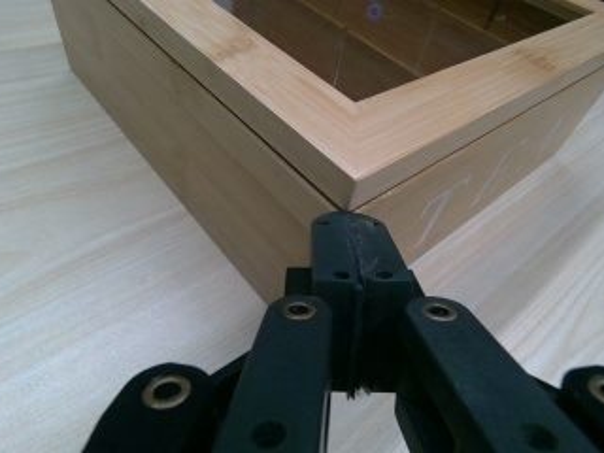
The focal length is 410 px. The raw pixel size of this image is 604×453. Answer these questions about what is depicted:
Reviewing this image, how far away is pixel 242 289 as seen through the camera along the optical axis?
0.174m

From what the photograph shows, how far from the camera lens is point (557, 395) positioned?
60 mm

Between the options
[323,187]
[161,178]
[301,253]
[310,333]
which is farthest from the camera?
[161,178]

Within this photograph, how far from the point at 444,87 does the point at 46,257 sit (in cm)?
16.6

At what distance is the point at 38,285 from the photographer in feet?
0.533

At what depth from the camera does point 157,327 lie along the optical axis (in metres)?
0.158

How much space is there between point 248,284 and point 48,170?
11.7cm

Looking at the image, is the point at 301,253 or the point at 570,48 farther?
the point at 570,48

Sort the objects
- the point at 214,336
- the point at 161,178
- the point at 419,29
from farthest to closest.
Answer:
the point at 419,29
the point at 161,178
the point at 214,336

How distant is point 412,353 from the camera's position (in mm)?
70

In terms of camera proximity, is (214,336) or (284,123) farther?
(214,336)

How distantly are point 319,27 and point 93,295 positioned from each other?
23.5 centimetres

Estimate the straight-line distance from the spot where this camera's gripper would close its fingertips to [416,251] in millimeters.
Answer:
82

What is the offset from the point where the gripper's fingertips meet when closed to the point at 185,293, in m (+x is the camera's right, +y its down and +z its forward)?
(-0.059, 0.020, 0.056)

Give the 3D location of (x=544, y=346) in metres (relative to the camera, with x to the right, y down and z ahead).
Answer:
(0.105, 0.052, 0.175)

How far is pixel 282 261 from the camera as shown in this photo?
136 mm

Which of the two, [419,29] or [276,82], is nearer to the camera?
[276,82]

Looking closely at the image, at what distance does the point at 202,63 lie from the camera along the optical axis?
0.110 metres

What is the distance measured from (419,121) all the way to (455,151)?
0.027m

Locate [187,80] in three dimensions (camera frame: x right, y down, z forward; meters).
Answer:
(-0.037, -0.047, 0.132)

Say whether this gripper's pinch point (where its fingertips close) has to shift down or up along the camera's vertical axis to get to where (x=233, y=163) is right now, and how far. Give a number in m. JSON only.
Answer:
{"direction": "up", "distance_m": 0.028}

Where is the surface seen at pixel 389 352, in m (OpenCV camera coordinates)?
(0.017, 0.025, 0.081)

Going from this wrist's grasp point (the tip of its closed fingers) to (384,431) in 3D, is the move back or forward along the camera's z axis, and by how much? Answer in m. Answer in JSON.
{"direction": "forward", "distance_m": 0.031}

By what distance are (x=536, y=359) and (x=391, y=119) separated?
0.439ft

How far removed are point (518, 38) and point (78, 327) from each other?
0.927 ft

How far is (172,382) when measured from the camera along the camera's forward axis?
61 mm

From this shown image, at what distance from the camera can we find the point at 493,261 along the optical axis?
8.00 inches
